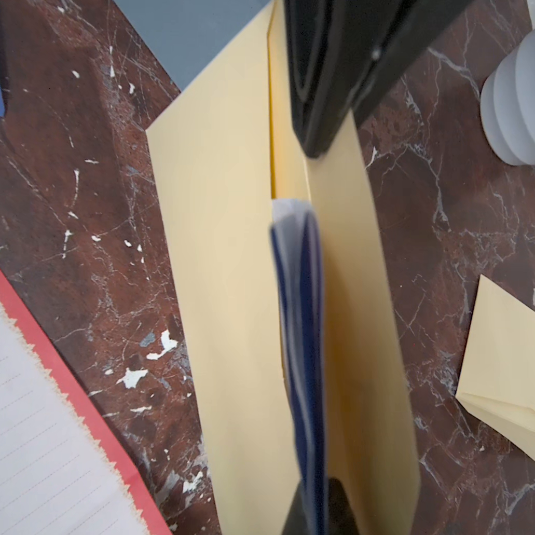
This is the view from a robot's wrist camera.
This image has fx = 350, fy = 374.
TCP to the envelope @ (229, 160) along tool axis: 0.075 m
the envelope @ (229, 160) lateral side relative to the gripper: Left
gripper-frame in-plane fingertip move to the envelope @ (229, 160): Left: 0.034 m, then up: 0.071 m
